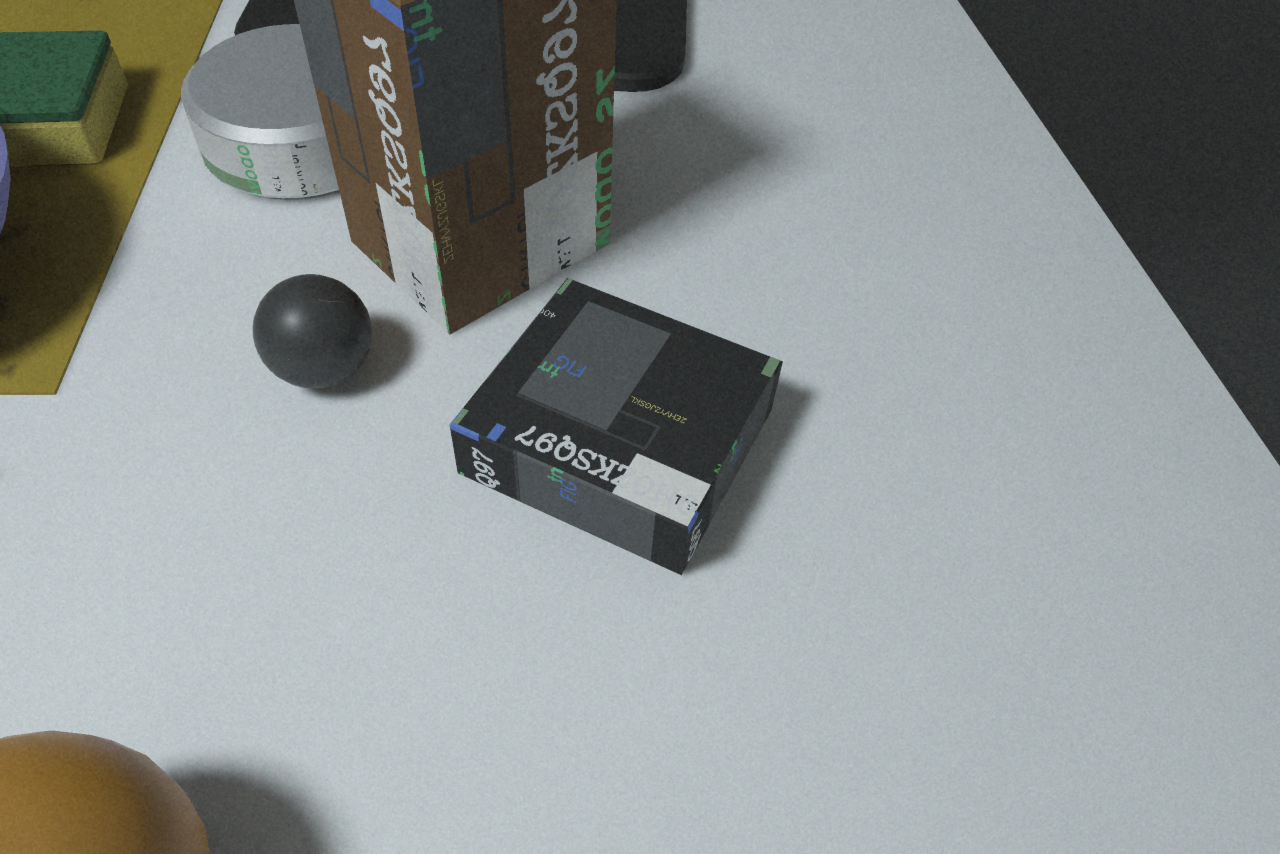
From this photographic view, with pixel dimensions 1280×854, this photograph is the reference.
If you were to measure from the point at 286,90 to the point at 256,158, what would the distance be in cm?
3.3

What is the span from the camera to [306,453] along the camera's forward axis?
1.123 ft

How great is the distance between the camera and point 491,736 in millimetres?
285

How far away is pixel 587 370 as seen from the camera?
0.334 m

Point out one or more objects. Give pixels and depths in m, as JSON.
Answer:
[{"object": "ball", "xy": [312, 331], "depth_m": 0.331}, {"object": "can", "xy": [260, 115], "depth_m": 0.400}]

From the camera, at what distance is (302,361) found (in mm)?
334

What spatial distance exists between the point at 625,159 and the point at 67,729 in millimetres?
307

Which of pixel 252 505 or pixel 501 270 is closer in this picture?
pixel 252 505

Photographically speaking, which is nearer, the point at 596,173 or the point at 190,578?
the point at 190,578

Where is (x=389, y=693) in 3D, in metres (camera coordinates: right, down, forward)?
(-0.073, 0.078, 0.291)

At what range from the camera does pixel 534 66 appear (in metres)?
0.323

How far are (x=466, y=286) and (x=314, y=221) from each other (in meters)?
0.092

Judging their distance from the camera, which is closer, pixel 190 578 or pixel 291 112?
pixel 190 578

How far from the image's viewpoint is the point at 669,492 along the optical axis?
305 millimetres

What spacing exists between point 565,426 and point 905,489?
4.72 inches

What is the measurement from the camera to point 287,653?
297 millimetres

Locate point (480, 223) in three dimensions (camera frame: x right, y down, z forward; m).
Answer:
(-0.056, -0.072, 0.352)

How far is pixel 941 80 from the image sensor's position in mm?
501
